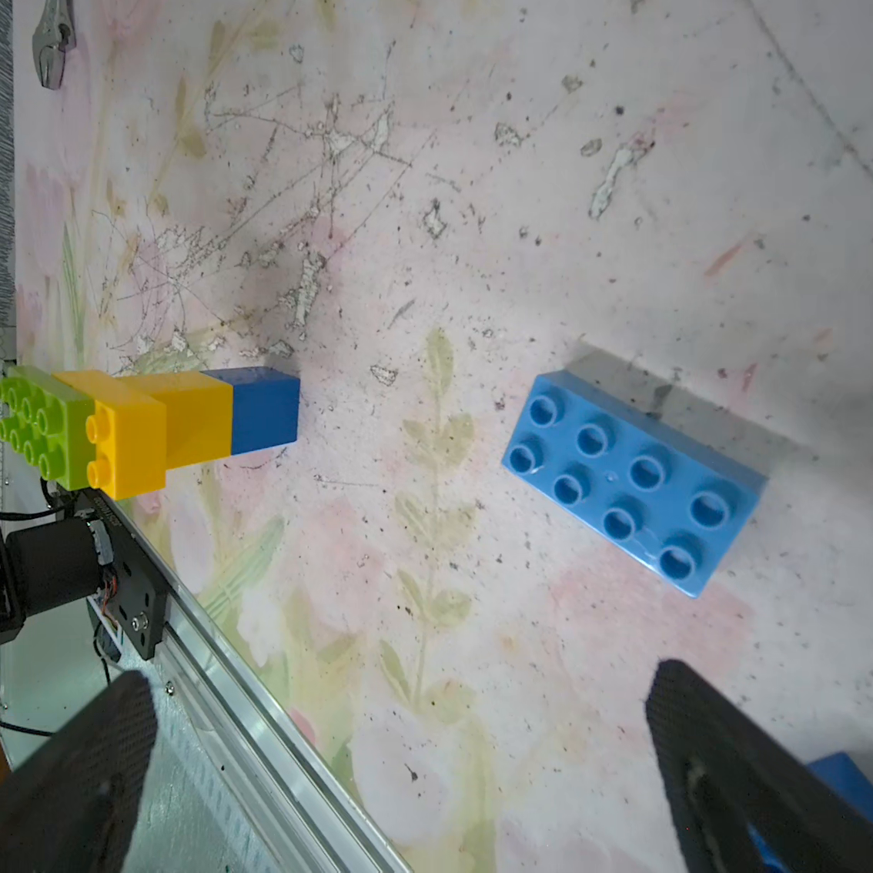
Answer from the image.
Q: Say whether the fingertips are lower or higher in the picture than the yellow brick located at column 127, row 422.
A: lower
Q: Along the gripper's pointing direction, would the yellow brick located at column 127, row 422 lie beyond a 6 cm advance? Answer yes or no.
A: yes
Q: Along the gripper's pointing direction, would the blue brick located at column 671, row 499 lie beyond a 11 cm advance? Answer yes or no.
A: no
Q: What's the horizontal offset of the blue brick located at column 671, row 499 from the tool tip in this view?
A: right 2.9 in
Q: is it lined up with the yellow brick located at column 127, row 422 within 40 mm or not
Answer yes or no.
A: no
